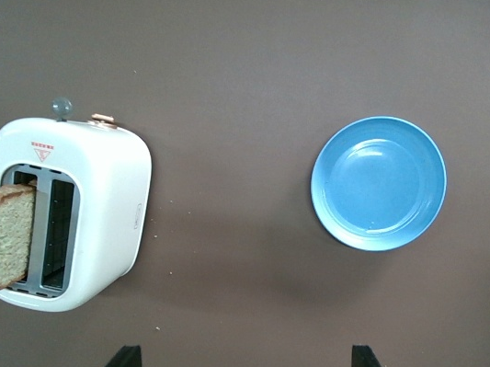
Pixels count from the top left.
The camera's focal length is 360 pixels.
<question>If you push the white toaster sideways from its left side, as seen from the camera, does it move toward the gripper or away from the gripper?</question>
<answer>toward the gripper</answer>
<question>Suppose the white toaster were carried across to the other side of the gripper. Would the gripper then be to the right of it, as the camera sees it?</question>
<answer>no</answer>
